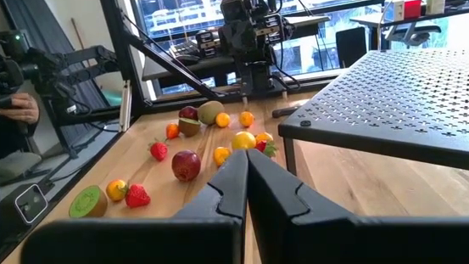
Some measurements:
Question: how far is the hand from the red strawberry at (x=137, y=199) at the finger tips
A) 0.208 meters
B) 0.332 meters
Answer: B) 0.332 meters

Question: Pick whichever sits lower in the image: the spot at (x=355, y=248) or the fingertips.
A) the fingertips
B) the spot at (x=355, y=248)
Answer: B) the spot at (x=355, y=248)

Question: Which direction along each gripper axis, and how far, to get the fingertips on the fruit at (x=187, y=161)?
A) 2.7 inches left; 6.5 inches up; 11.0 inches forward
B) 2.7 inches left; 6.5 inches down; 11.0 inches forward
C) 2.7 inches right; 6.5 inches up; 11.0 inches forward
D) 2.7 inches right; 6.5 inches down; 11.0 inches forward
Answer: B) 2.7 inches left; 6.5 inches down; 11.0 inches forward

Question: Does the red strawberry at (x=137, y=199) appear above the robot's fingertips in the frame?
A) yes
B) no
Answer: B) no

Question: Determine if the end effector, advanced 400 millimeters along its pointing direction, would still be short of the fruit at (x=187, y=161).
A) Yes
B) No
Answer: B) No

